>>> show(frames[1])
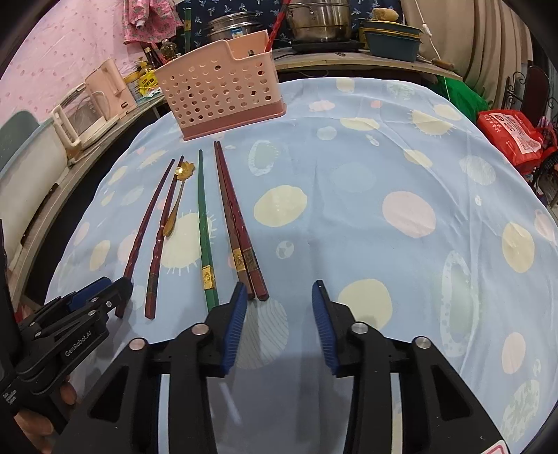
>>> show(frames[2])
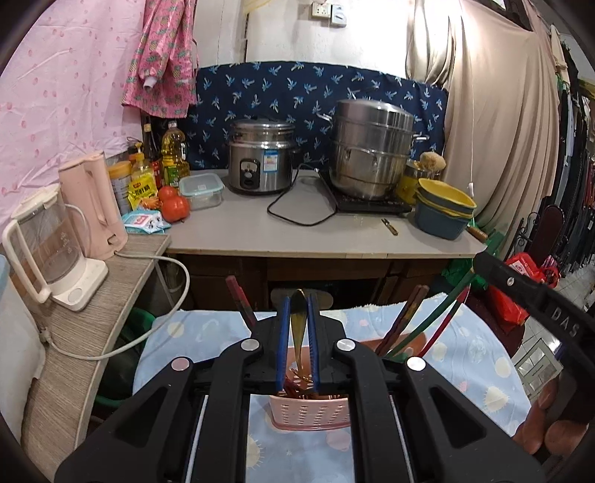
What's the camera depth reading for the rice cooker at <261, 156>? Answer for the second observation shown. 703 mm.
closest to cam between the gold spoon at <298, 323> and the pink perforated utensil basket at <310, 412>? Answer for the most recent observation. The gold spoon.
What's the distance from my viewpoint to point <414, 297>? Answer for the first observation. 112 mm.
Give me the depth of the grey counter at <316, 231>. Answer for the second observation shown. 631 mm.
